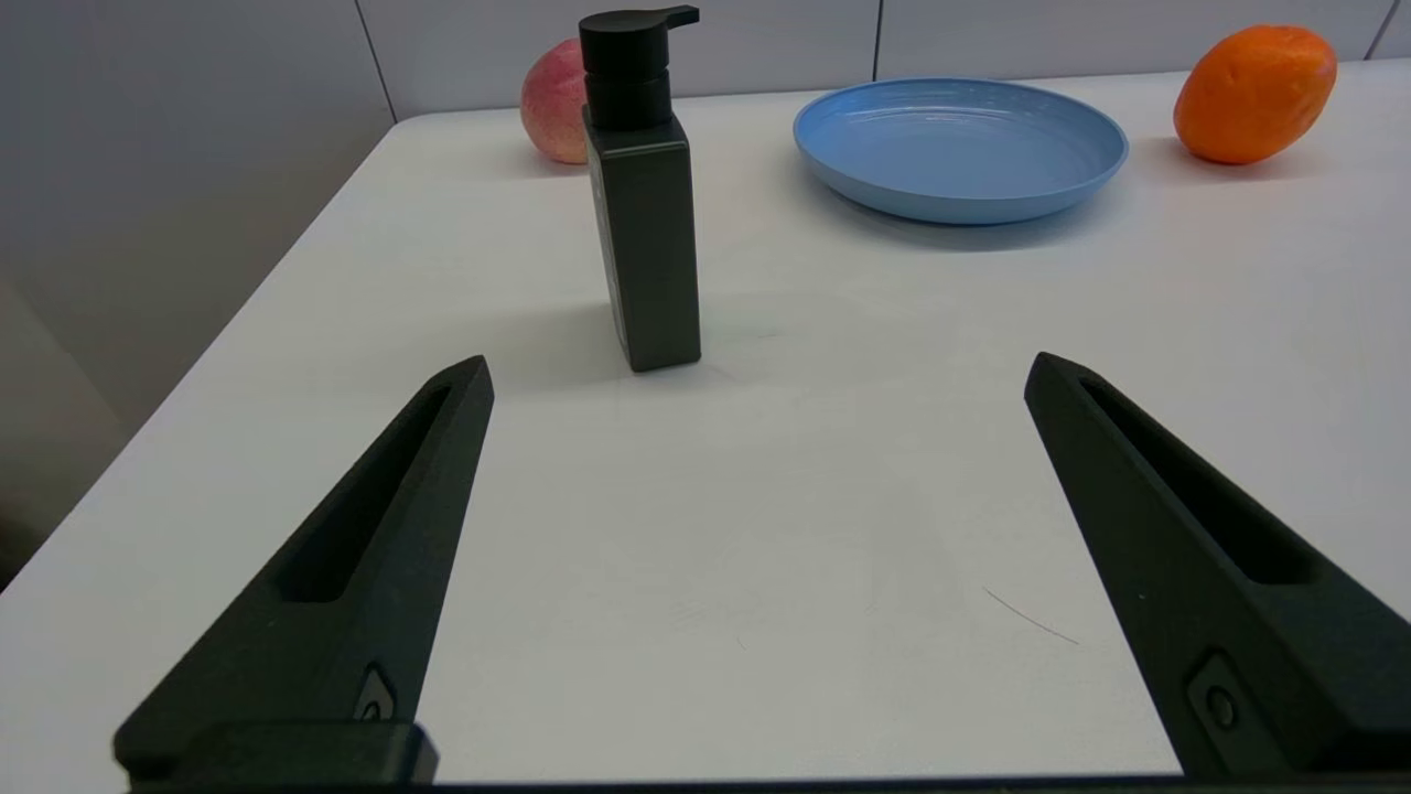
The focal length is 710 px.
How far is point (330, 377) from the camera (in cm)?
32.9
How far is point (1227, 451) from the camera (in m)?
0.267
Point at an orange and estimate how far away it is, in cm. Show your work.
Pixel: (1261, 81)
Edge pixels: (1211, 49), (1299, 136)
Span in pixels = √((1299 - 1211)² + (136 - 49)²) = 124 px
Real span ≈ 7.3 cm
Distance = focal length × real span / span in pixels = 710 × 7.3 / 124 = 41.8 cm
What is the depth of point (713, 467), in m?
0.273
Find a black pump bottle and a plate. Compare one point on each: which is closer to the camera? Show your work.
Black pump bottle: at (639, 150), depth ≈ 25.5 cm
Plate: at (948, 150), depth ≈ 47.3 cm
Depths: 25.5 < 47.3
Closer: black pump bottle
